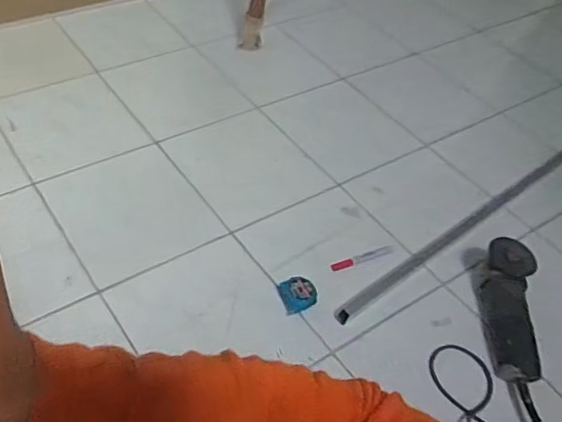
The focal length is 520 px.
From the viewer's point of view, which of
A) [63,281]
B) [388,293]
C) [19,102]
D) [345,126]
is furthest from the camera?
[345,126]

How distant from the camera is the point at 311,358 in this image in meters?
0.886

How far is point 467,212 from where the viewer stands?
1250mm

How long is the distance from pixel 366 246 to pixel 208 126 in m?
0.445

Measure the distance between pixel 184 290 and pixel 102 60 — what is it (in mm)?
878

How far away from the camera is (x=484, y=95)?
1.562m

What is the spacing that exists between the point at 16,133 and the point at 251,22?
0.711m

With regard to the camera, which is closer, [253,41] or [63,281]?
[63,281]

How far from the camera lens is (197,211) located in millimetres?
1078

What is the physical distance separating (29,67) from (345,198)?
82.2 cm

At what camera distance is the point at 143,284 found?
0.902m

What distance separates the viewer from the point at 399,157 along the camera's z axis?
132.5cm

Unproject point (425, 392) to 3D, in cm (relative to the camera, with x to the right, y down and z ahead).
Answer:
(22.6, 30.2, 92.0)

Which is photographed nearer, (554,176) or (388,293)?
(388,293)

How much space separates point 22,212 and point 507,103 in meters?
1.257

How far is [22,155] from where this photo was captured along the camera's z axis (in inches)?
40.08

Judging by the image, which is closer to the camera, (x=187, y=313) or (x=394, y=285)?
(x=187, y=313)

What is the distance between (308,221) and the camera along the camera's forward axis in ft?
3.525

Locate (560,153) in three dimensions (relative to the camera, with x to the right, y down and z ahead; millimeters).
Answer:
(644, -132, 1446)

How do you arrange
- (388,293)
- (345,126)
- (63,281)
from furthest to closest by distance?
(345,126) → (388,293) → (63,281)

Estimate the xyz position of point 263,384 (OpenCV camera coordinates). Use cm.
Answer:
(-1.2, 10.1, 30.0)

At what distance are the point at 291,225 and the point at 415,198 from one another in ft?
1.235

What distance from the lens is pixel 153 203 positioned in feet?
3.485
